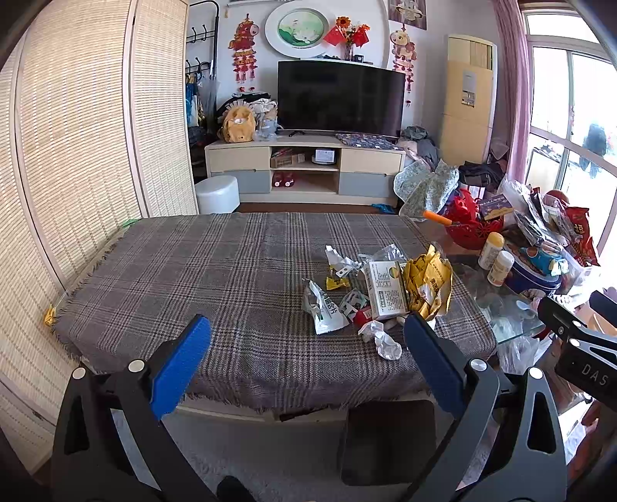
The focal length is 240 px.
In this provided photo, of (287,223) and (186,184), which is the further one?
(186,184)

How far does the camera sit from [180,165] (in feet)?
3.516

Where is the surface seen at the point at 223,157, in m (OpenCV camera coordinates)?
(-0.619, -0.662, 1.560)

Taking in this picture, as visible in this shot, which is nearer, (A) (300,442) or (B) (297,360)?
(B) (297,360)

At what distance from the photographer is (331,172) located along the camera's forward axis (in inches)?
73.06

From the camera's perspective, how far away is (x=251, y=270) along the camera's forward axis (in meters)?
0.510

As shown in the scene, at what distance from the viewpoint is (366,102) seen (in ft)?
5.575

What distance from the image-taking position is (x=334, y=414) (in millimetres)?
531

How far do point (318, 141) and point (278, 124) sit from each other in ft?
1.473

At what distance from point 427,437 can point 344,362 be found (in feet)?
0.924

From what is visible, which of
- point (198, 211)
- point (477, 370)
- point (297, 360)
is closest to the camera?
point (477, 370)

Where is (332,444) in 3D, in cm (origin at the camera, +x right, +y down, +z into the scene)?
(6.3, 52.2, 47.4)

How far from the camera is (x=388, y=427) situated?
35.2 cm

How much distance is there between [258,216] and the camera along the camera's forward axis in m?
0.730

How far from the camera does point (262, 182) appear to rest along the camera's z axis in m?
1.702

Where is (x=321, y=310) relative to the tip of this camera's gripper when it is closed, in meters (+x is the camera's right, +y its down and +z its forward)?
(0.023, 0.069, 0.266)

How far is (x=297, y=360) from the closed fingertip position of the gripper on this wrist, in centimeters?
24.3

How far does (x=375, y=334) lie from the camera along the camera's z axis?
34.1 centimetres

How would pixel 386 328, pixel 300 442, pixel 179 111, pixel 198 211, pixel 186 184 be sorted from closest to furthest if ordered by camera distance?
pixel 386 328 < pixel 300 442 < pixel 179 111 < pixel 186 184 < pixel 198 211

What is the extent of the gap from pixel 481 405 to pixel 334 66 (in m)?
2.154

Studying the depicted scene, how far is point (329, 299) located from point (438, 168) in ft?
6.022

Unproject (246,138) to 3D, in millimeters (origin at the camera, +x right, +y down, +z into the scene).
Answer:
(-447, -795, 1541)

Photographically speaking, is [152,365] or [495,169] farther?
[495,169]

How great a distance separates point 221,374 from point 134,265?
405 mm

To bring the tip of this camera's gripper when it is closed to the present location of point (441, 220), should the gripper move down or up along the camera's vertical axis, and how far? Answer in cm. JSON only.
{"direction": "up", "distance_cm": 11.8}

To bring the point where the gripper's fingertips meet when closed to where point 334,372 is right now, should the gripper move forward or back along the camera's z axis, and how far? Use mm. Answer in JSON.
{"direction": "forward", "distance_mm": 187}

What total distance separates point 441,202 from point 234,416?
173.0cm
